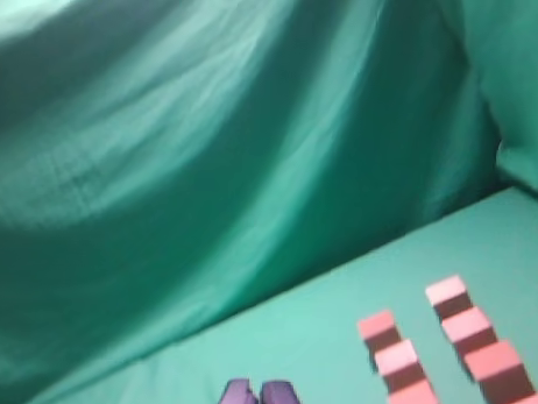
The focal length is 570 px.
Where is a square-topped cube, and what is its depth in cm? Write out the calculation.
Location: (495, 366)
Opposite edges: (479, 384), (522, 363)
Size in the image = sqrt((522 - 479)^2 + (384 - 363)^2) = 48 px
Physical size: about 2.9 cm
Depth = focal length * physical size / size in the image = 570 * 2.9 / 48 = 34.4 cm
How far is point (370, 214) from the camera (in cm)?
73.2
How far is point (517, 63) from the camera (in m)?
0.53
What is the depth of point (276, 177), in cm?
73.1
